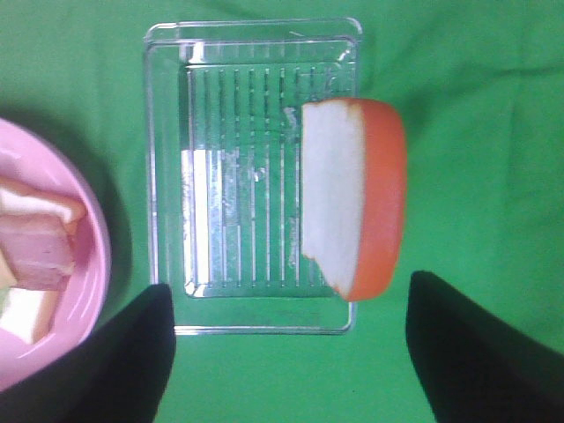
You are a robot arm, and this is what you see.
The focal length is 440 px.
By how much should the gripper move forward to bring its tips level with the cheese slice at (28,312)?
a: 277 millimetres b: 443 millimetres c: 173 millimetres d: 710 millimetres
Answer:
c
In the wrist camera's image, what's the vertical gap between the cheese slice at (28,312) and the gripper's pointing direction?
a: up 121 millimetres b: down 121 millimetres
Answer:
b
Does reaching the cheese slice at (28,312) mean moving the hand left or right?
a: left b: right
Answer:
a
